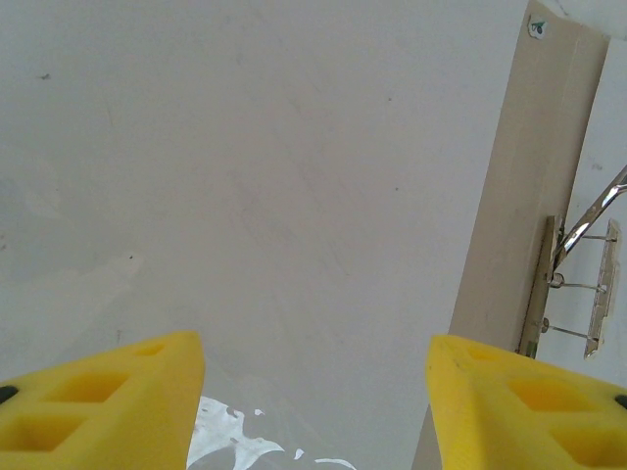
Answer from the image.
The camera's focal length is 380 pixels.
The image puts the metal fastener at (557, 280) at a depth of 21 cm.
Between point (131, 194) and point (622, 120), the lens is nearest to point (131, 194).
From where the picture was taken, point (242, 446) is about 15 cm away.
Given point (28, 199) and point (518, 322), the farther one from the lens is point (518, 322).
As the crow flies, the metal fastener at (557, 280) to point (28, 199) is 25 cm.
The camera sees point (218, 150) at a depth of 15 cm.
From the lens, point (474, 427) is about 7 cm away.
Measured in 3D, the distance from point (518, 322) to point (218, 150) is 17 cm.
